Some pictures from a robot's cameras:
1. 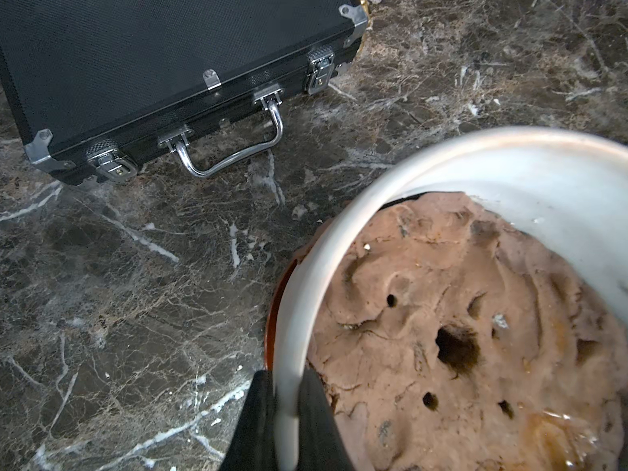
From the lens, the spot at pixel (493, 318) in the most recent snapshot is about 140 mm away.
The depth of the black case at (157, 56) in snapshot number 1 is 206 mm.
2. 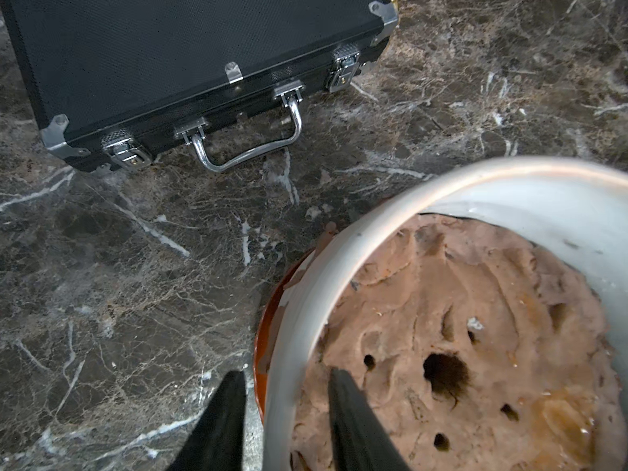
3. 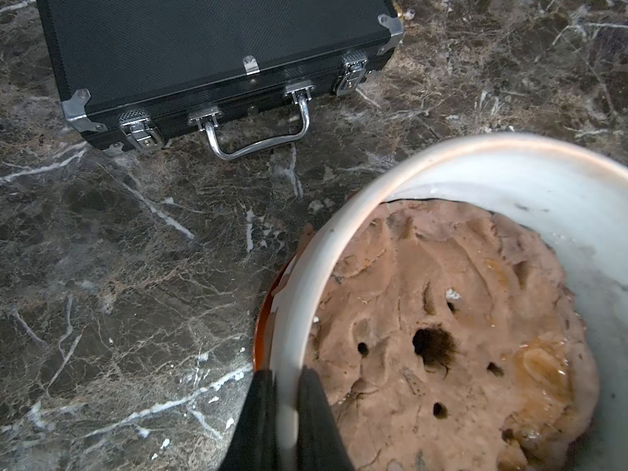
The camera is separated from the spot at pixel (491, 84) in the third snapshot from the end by 325 mm.
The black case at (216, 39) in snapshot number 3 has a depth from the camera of 216 mm.
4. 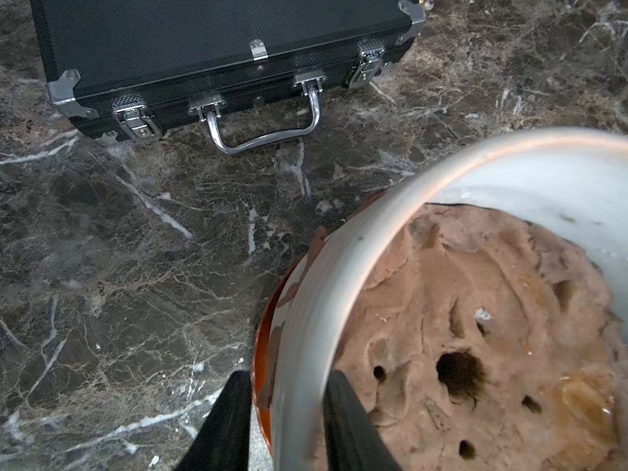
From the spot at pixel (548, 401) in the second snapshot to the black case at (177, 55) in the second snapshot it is 300 mm.
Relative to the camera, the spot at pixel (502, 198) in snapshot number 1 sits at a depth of 137 mm.
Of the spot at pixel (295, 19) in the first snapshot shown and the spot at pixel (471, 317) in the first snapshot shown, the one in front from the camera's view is the spot at pixel (471, 317) in the first snapshot shown.
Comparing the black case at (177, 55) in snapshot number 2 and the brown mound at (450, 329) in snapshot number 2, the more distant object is the black case.
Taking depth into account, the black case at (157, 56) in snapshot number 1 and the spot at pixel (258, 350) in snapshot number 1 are 249 mm apart.
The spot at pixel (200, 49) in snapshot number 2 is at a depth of 202 mm.
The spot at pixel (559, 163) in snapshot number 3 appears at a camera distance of 125 mm.
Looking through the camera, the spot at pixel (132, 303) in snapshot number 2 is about 229 mm away.
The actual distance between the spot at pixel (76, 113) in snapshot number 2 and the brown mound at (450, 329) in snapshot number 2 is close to 275 mm.
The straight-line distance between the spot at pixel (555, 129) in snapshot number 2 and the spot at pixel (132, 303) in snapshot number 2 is 459 mm.
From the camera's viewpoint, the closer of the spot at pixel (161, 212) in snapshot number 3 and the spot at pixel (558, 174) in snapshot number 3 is the spot at pixel (558, 174) in snapshot number 3.
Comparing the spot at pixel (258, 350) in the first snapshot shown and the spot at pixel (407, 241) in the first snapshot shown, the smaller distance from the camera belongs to the spot at pixel (407, 241) in the first snapshot shown.
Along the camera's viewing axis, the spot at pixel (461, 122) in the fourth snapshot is 300 mm out.
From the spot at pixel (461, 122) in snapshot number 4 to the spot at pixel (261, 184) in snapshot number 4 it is 219 mm.
